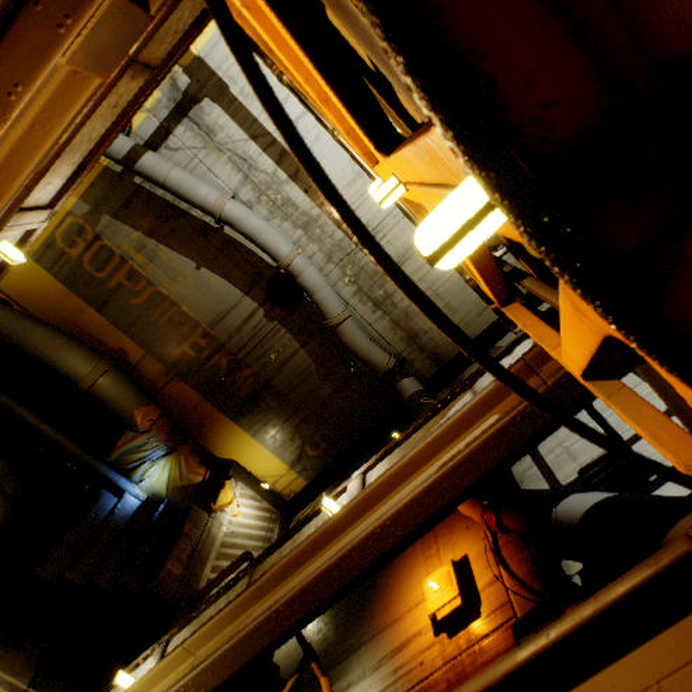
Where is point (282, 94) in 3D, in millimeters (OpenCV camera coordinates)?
(-1216, -4886, 8506)

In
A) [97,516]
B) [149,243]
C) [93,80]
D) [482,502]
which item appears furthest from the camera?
[149,243]

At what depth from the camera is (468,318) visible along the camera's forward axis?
10027 millimetres

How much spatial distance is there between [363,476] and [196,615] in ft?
8.30

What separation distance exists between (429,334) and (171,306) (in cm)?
578

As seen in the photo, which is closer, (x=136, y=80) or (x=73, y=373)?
(x=136, y=80)

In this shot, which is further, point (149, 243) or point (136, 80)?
point (149, 243)

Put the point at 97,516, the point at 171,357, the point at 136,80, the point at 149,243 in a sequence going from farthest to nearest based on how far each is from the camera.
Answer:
the point at 171,357 > the point at 149,243 > the point at 97,516 > the point at 136,80

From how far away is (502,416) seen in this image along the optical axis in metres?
3.01

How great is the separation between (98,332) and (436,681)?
30.4 feet

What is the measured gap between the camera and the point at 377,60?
0.98 meters

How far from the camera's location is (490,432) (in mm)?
3004

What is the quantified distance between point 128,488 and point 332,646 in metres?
5.33

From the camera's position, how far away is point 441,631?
579cm

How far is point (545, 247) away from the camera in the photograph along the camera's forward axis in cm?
39

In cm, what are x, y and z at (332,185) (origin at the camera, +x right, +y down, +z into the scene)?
(-1, -15, 41)

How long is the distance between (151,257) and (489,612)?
885cm

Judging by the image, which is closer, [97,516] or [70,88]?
[70,88]

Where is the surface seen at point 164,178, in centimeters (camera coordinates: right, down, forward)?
(-319, -299, 798)

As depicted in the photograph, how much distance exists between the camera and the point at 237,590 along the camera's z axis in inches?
190

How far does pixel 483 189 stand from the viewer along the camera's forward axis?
1.28 ft

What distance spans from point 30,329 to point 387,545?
8849mm

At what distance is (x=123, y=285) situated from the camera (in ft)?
32.6
